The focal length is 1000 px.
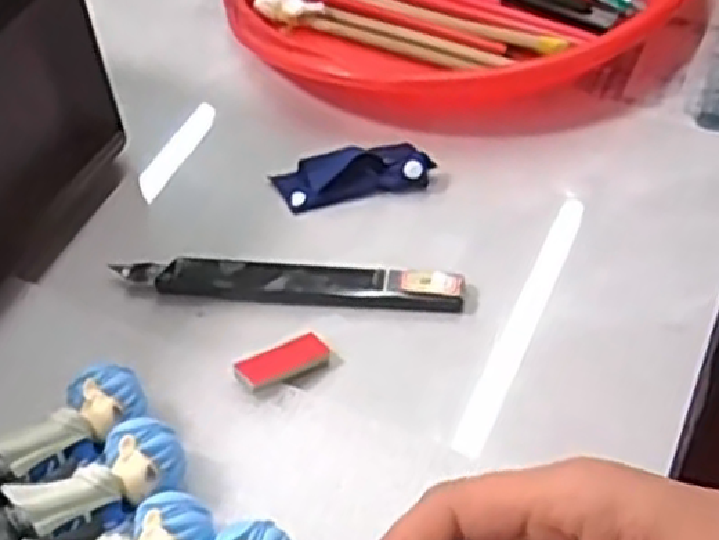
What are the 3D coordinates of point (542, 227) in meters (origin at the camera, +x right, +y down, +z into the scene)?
(0.076, -0.018, 0.418)

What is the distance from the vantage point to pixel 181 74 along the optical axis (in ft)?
1.64

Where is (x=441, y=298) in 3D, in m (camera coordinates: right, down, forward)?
(0.032, 0.011, 0.391)

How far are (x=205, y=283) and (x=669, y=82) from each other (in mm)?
241

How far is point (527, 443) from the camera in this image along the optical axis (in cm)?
35.5

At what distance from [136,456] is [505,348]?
0.14 m

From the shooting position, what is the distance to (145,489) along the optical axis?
326 millimetres

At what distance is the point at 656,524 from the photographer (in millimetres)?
262

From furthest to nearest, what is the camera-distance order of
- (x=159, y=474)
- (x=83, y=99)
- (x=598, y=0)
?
(x=598, y=0)
(x=83, y=99)
(x=159, y=474)

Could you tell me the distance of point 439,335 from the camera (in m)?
0.39

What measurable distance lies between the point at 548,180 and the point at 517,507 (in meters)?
0.20

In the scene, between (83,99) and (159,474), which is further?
(83,99)

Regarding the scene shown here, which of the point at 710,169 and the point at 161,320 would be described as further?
the point at 710,169

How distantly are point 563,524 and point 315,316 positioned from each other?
154 millimetres

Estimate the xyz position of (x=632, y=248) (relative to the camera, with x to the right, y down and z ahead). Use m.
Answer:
(0.113, -0.009, 0.416)

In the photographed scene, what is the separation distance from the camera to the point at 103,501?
320 mm

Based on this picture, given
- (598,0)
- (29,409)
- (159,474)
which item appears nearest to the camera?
(159,474)

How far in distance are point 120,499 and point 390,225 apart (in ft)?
0.53

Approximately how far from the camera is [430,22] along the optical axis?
0.50 meters

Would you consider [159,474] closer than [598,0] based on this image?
Yes

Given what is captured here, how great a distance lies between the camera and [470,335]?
38.8cm

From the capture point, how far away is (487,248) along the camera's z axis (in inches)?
16.25

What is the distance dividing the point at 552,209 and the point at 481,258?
42 millimetres
